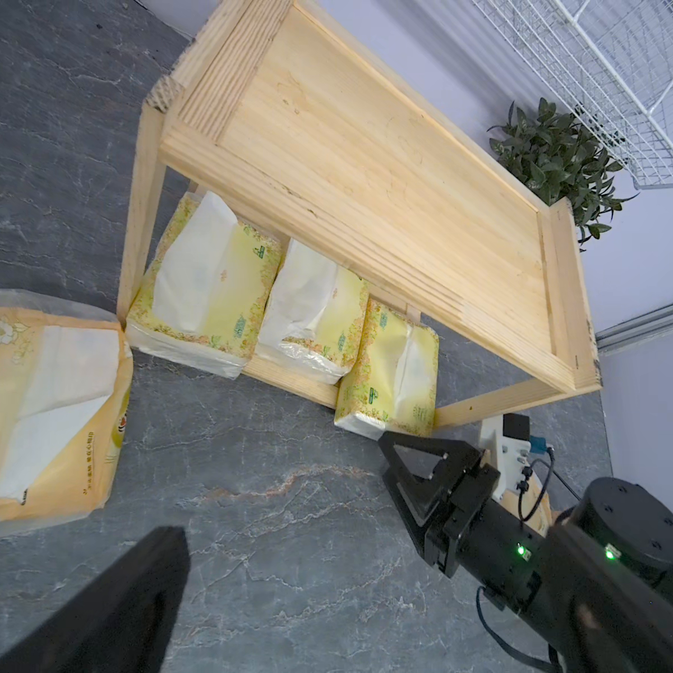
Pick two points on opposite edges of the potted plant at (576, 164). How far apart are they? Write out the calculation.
Actual size ≈ 18.6 cm
Opposite edges: (515, 103), (621, 209)
Apparent size = √((621 − 515)² + (209 − 103)²) = 150 px
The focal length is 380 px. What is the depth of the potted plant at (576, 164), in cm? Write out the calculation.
Distance = focal length × actual size / apparent size = 380 × 18.6 / 150 = 47.1 cm
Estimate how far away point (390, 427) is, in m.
0.37
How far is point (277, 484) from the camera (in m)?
0.35
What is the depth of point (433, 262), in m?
0.24
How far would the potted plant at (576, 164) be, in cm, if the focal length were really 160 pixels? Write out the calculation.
Distance = focal length × actual size / apparent size = 160 × 18.6 / 150 = 19.8 cm
